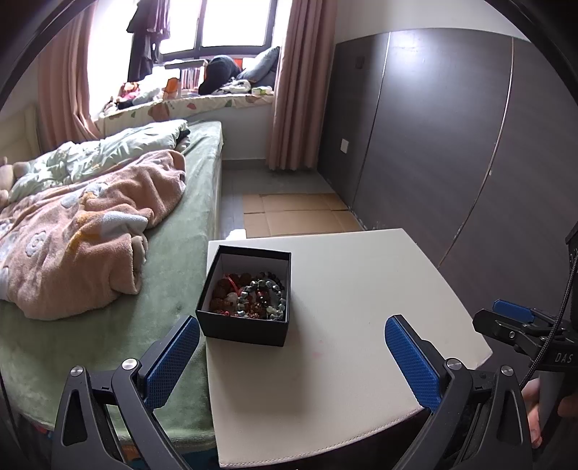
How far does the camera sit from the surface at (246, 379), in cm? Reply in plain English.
The camera is separated from the surface at (246, 379) by 21.8cm.
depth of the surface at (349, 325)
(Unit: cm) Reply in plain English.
Measured from the camera, the surface at (349, 325) is 29.0cm away.
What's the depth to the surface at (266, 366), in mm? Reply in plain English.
Relative to the camera, the surface at (266, 366) sits at a depth of 234mm.
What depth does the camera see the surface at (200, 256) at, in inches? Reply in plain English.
The camera sees the surface at (200, 256) at a depth of 14.3in.
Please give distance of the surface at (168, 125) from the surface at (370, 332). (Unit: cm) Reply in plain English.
Straight-line distance, the surface at (168, 125) to the surface at (370, 332): 101.9cm.
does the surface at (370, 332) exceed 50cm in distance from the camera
nope
